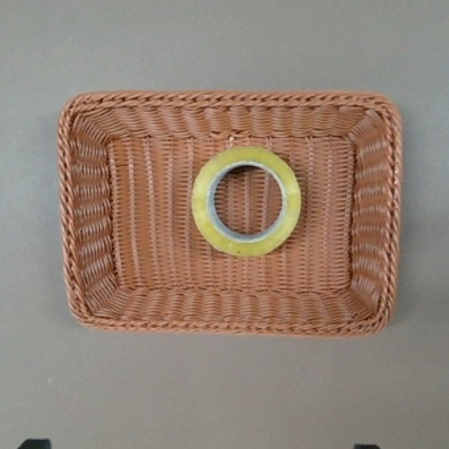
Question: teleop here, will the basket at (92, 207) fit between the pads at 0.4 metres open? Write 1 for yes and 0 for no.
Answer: 1

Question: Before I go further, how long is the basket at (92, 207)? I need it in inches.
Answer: 13.3 inches.

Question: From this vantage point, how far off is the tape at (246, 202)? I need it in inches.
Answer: 22.2 inches.

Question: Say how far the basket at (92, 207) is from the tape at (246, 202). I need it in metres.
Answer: 0.168 metres.

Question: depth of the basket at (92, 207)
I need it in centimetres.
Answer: 55.5 centimetres.

